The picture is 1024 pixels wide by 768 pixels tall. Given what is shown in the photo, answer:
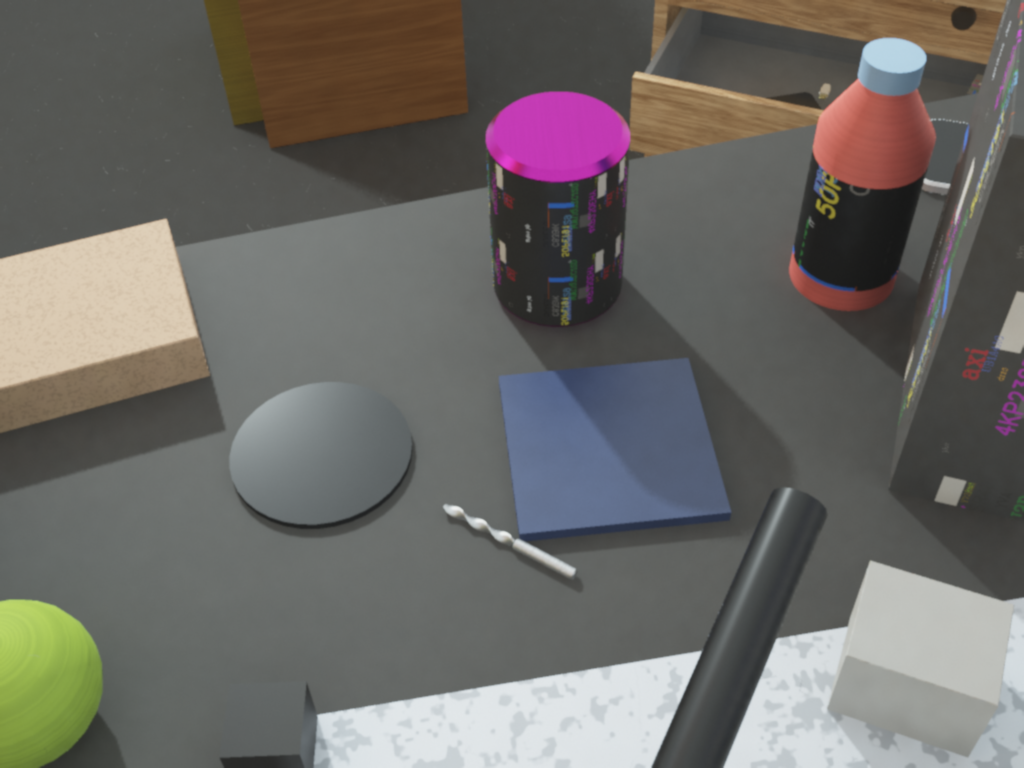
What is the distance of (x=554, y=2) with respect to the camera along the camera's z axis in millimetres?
2265

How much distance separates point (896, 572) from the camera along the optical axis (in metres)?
0.506

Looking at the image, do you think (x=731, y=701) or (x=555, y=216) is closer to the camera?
(x=731, y=701)

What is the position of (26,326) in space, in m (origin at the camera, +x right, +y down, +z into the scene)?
(-0.258, -0.031, 0.641)

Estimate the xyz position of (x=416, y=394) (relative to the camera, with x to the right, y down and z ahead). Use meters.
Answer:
(-0.051, 0.006, 0.643)

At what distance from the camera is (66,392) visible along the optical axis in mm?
628

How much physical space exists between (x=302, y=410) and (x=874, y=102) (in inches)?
12.95

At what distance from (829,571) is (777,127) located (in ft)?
3.096

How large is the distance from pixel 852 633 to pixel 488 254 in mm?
327

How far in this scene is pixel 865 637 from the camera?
19.15 inches

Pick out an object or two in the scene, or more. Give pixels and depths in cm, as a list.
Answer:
- block [922, 659]: 47.9 cm
- bottle [864, 182]: 61.0 cm

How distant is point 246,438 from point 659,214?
0.941ft

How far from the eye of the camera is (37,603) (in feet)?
1.642

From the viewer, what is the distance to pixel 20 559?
0.579m

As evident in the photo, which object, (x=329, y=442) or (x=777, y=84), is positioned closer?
(x=329, y=442)

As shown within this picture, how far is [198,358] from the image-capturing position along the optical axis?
2.111ft

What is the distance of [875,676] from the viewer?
484 mm

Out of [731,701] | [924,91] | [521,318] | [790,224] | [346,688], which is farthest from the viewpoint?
[924,91]
